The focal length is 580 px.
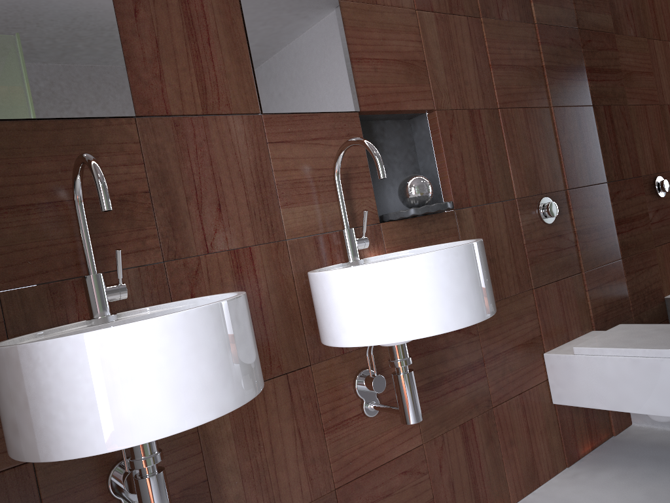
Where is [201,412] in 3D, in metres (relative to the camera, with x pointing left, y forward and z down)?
(0.19, 0.84, 0.23)

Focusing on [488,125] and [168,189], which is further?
[488,125]

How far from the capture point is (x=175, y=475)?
1217 millimetres

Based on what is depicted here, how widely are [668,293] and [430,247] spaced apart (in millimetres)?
1280

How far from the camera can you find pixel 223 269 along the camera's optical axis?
4.37 feet

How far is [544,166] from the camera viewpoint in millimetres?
2122

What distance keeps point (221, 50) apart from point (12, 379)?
0.90 meters

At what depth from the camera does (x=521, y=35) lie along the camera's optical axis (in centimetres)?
213

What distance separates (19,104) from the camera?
43.9 inches

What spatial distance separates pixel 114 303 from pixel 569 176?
1729 mm

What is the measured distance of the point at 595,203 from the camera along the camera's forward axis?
2.29m

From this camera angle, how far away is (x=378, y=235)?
5.32 ft

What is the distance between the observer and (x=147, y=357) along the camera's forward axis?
81 centimetres

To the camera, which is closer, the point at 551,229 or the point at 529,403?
the point at 529,403

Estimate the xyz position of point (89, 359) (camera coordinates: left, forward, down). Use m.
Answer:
(0.33, 0.79, 0.15)

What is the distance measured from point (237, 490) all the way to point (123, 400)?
0.61 m

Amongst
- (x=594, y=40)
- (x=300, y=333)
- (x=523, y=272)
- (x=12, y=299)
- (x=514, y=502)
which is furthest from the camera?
(x=594, y=40)

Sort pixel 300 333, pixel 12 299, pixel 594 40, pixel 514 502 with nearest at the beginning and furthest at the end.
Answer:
1. pixel 12 299
2. pixel 300 333
3. pixel 514 502
4. pixel 594 40

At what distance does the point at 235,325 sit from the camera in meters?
0.92

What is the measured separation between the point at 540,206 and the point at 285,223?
1.06m

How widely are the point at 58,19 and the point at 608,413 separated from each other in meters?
2.19

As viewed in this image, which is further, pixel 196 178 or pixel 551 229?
pixel 551 229

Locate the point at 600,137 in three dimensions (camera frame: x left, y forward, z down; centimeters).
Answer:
(-108, 236, -46)
